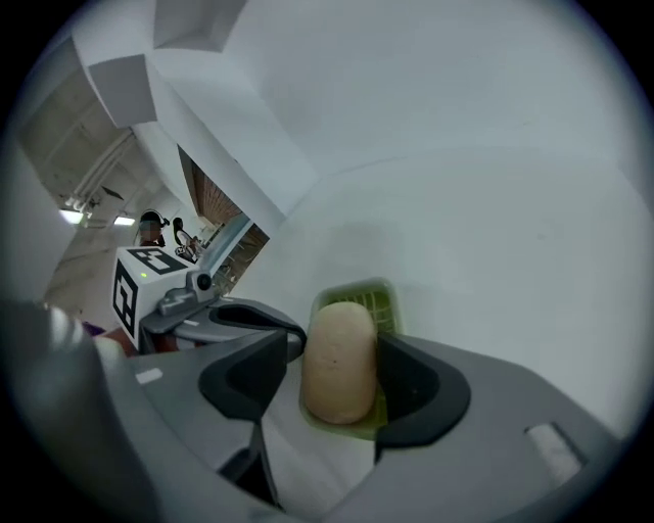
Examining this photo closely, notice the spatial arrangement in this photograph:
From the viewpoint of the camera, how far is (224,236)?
3.947 ft

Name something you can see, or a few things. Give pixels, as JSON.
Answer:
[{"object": "green ridged soap dish", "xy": [370, 303]}]

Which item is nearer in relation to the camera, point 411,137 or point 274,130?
point 411,137

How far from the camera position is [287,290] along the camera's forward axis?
253 millimetres

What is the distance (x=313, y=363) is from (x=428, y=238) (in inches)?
6.96

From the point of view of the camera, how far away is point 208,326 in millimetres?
100

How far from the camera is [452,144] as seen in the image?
21.5cm

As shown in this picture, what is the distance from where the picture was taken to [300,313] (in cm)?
20.9

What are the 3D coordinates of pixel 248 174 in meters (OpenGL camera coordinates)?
(-0.215, 0.224, -0.353)

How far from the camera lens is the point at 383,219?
0.225 m

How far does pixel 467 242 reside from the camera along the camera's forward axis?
0.442 ft

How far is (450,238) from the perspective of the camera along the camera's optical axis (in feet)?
0.492

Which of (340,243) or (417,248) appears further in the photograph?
(340,243)

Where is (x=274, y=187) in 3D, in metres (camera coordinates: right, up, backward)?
(-0.159, 0.204, -0.407)

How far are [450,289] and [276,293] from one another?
0.254 metres

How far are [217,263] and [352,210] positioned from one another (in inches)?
40.86

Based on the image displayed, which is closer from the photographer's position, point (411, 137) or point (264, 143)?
point (411, 137)

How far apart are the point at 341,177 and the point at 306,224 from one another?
0.604 ft
